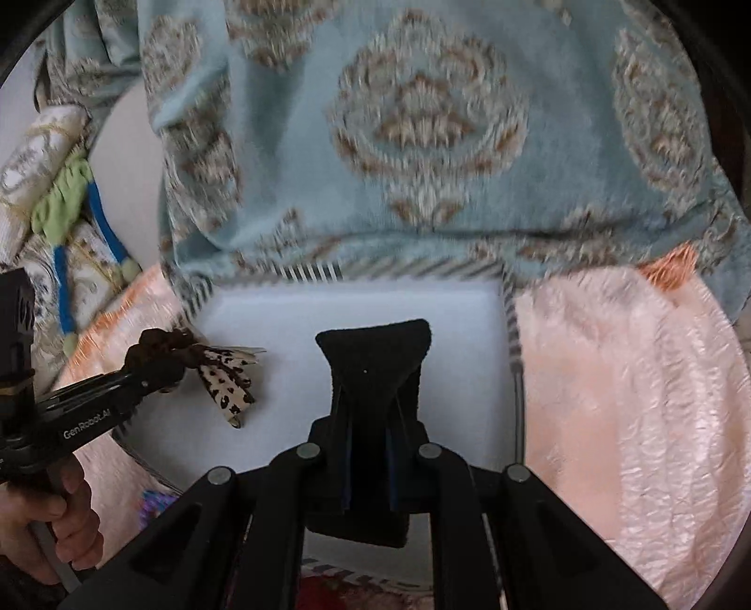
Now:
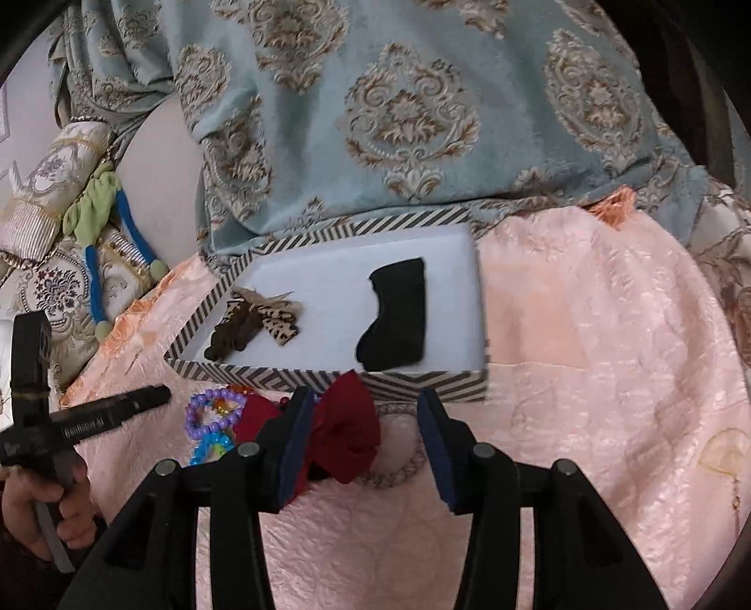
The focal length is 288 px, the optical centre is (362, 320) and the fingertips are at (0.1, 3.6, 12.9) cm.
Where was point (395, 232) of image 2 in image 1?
[396, 281]
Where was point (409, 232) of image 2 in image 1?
[416, 283]
